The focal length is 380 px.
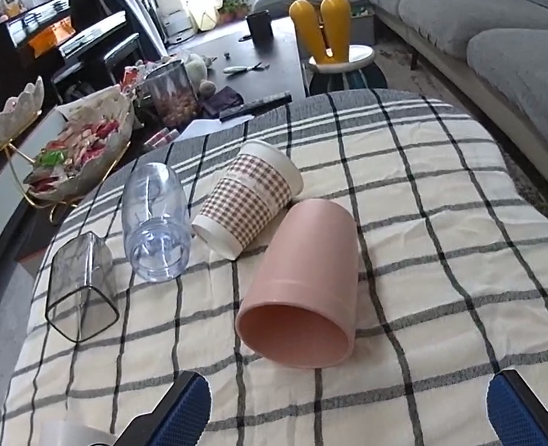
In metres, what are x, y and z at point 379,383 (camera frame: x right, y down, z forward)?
(0.066, 0.102, 0.219)

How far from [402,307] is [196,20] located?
15.748 feet

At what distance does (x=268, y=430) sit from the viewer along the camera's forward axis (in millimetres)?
220

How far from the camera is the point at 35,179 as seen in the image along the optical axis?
694 millimetres

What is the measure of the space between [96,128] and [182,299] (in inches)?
24.16

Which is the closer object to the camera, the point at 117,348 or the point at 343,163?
the point at 117,348

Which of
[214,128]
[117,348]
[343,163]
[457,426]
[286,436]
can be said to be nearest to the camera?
[457,426]

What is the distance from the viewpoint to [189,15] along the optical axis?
412.6 centimetres

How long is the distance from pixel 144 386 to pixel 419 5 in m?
1.556

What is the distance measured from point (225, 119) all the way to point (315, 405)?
2.209 ft

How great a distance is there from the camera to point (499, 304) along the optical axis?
8.98 inches

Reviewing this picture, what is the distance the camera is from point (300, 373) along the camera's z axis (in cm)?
24.3

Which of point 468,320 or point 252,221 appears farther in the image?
point 252,221

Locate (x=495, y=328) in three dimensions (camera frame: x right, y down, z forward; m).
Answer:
(0.148, 0.070, 0.217)

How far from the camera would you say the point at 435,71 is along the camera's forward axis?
1630 millimetres

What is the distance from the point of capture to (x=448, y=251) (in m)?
0.277

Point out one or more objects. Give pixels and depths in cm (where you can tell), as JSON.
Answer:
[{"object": "square clear container", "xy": [82, 288]}, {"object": "checked paper cup", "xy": [251, 199], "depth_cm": 32.4}, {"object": "clear bottle", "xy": [155, 222]}]

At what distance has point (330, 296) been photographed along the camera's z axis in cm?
20.9
